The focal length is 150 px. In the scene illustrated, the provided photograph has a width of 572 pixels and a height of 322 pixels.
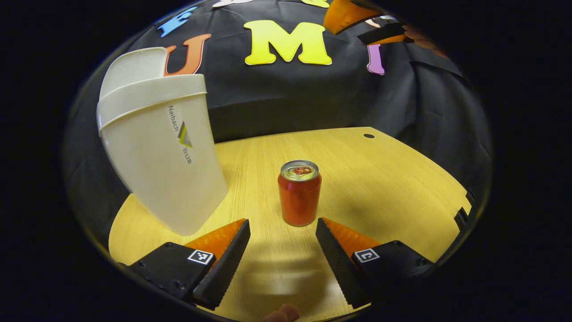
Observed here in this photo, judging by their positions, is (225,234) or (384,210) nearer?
(225,234)

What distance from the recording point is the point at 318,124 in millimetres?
614

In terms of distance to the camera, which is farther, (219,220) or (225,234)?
(219,220)

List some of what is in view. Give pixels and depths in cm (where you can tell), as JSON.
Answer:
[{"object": "garbage bin", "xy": [156, 147]}, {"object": "pop can", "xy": [299, 192], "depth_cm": 17.6}, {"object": "pale wooden counter", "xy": [384, 179], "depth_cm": 32.1}]

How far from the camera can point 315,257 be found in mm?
167

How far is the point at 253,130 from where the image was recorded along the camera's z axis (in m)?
0.574

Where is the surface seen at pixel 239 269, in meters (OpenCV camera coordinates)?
(-0.068, 0.176, 0.149)

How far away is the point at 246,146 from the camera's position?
20.91 inches

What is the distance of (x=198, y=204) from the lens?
21.3 centimetres

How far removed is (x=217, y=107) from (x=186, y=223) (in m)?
0.461

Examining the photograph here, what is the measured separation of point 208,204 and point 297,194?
18.1 cm

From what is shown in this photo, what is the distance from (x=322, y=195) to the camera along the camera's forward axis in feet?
0.947

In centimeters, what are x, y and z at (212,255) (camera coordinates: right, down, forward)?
(-4.7, 6.6, 6.6)

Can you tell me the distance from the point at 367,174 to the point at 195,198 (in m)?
0.411

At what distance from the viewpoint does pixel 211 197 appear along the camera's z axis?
0.250 meters

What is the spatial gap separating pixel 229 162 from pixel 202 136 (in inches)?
8.83

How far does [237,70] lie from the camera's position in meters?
0.394

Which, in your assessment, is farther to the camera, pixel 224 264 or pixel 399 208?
pixel 399 208
